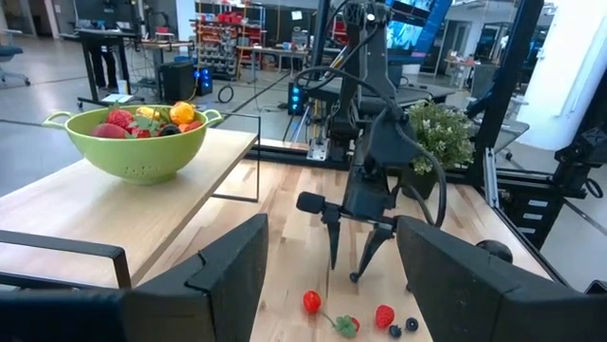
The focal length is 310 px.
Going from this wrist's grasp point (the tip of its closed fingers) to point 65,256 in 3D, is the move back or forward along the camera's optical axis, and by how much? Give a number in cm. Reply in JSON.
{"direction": "forward", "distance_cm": 12.9}

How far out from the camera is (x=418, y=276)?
9.0 cm

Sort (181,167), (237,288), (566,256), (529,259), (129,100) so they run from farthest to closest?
(129,100) → (566,256) → (529,259) → (181,167) → (237,288)

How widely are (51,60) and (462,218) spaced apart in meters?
6.171

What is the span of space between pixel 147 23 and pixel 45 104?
142.2 centimetres

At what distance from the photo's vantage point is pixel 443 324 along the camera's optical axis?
0.256 ft

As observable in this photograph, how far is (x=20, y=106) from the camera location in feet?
9.981

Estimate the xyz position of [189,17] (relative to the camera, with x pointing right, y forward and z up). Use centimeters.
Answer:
(-153.0, 397.6, 203.0)

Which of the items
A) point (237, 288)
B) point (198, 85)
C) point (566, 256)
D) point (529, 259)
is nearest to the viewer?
point (237, 288)

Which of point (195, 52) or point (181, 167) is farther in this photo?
point (195, 52)

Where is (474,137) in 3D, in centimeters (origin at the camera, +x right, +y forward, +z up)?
(41.9, 75.9, 9.0)

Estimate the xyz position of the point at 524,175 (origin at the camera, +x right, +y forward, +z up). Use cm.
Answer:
(59.4, 82.6, -0.5)

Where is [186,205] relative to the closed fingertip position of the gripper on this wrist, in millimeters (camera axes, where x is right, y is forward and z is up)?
(-139, 220, -16)

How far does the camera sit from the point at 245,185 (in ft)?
2.263

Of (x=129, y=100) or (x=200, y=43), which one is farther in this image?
(x=200, y=43)

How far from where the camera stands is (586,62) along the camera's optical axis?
3.184 meters

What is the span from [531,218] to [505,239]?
320 mm

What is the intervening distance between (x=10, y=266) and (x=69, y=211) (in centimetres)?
8.5

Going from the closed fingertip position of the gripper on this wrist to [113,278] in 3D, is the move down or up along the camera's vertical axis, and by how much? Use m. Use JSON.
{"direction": "down", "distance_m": 0.059}

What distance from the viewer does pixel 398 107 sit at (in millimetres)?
364

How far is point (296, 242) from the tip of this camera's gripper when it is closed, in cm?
43.8

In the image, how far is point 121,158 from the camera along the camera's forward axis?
1.073ft

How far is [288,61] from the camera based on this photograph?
15.042 ft

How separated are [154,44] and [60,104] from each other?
116.9 centimetres

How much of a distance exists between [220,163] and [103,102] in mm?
3628

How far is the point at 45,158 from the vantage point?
2.295 m

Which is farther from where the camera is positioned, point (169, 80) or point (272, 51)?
point (272, 51)
